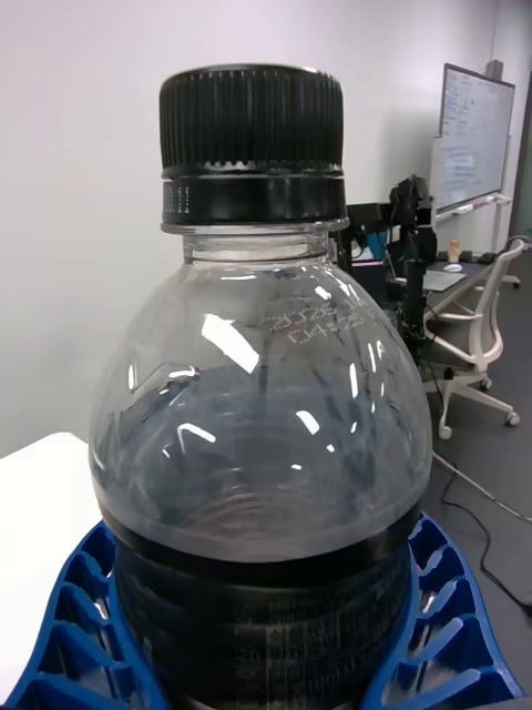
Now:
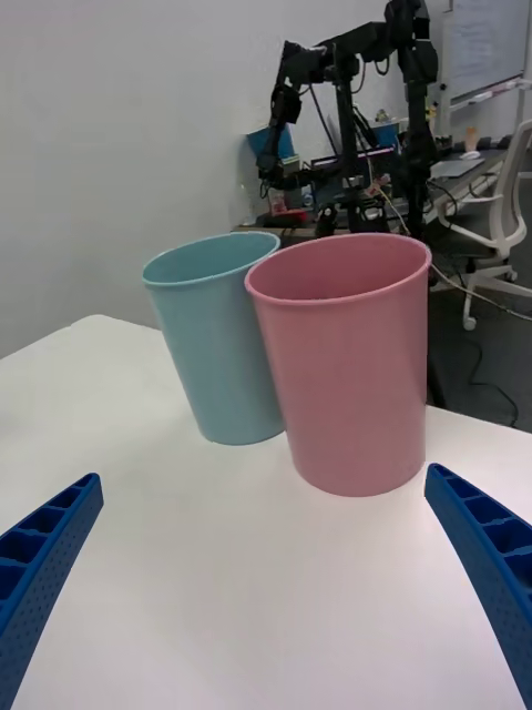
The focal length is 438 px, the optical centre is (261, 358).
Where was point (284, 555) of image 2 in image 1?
out of view
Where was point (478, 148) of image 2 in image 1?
[460, 260]
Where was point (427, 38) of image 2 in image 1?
[428, 223]
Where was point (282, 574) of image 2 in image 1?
out of view
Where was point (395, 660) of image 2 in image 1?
out of view
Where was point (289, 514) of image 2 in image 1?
out of view
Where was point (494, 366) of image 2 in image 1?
[468, 484]
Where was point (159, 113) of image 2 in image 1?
[158, 207]
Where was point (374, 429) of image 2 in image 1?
out of view
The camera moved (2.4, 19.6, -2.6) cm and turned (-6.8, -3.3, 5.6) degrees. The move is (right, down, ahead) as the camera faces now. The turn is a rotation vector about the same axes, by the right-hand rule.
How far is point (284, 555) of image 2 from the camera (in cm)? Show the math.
Same point in image 1: out of view, so can't triangulate
Estimated depth ≈ 39.9 cm
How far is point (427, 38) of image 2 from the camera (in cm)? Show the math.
Same point in image 1: (428, 223)
Lens distortion: too large to triangulate
Estimated depth ≈ 74.5 cm
